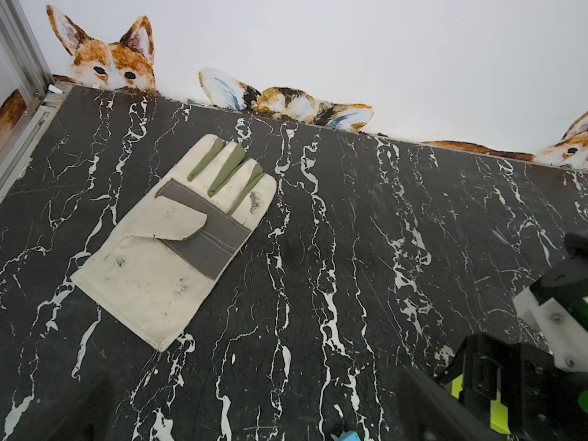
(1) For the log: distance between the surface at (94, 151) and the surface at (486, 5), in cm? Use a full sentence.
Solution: The distance from the surface at (94, 151) to the surface at (486, 5) is 53.1 centimetres.
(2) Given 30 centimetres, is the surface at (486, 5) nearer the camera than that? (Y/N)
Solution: N.
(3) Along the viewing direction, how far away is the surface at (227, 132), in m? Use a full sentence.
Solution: The depth of the surface at (227, 132) is 0.438 metres.
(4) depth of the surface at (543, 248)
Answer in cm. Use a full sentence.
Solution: The range from the camera to the surface at (543, 248) is 47.1 centimetres.
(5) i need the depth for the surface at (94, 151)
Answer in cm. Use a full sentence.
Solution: The surface at (94, 151) lies at roughly 36.4 centimetres from the camera.
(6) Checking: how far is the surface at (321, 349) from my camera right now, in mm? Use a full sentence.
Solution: The distance from the camera to the surface at (321, 349) is 315 millimetres.
